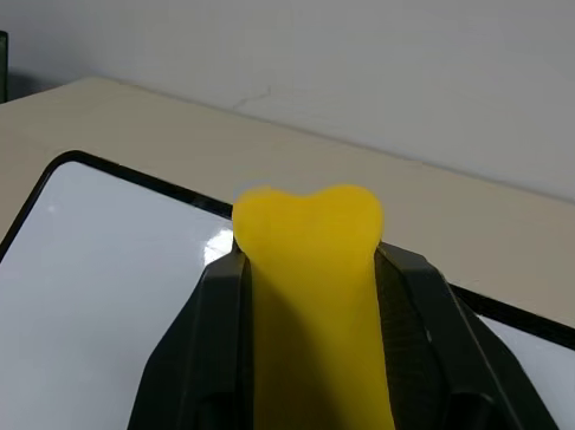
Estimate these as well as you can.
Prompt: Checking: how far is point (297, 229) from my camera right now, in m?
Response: 0.099

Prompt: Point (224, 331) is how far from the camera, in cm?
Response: 6.8

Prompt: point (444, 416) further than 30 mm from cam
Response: Yes

